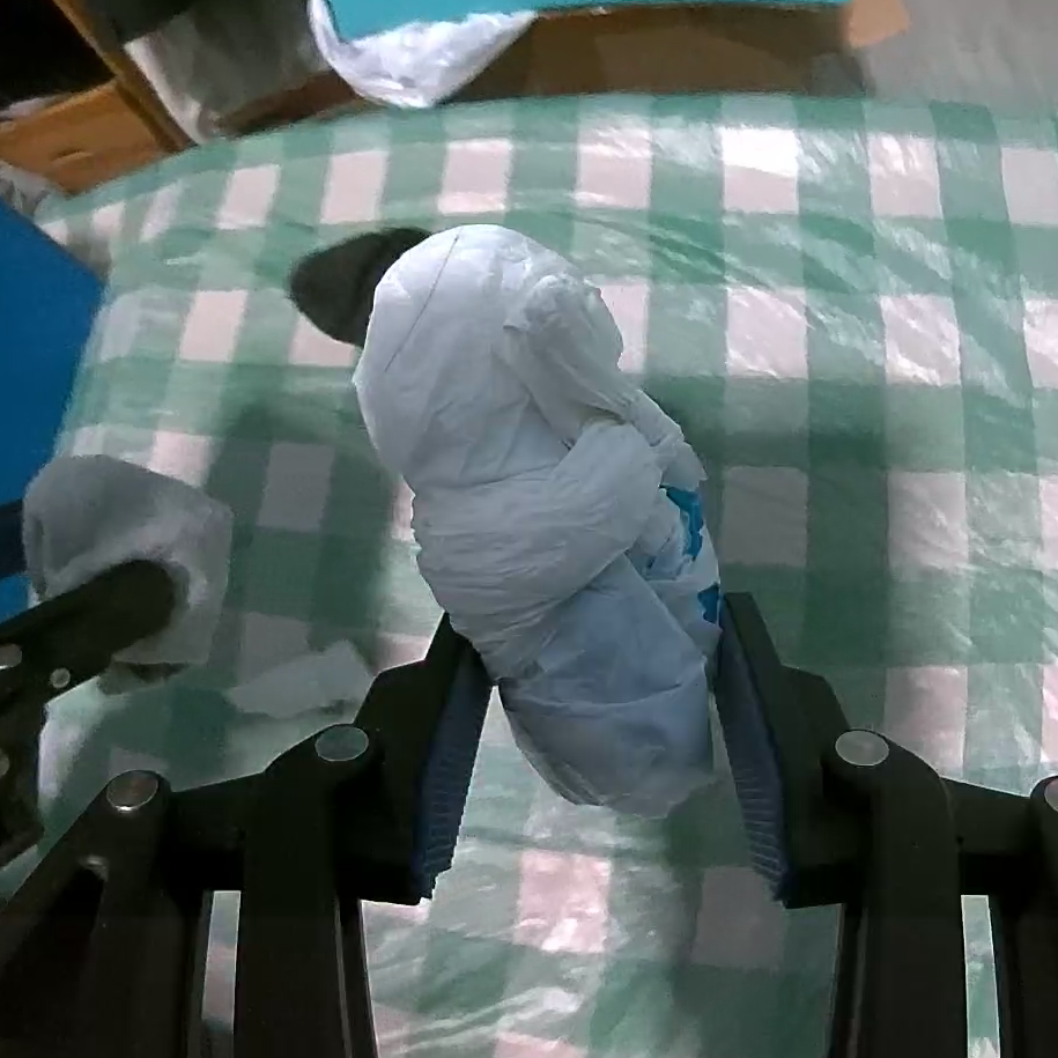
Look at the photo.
1. Measure the width of the pale blue bundled plastic bag at x=559, y=493 from the image. Use inches. Digits only.
1.8
2. Which is nearer in depth, the plastic-covered checked cloth at x=1008, y=399 or the pale blue bundled plastic bag at x=559, y=493?
pale blue bundled plastic bag
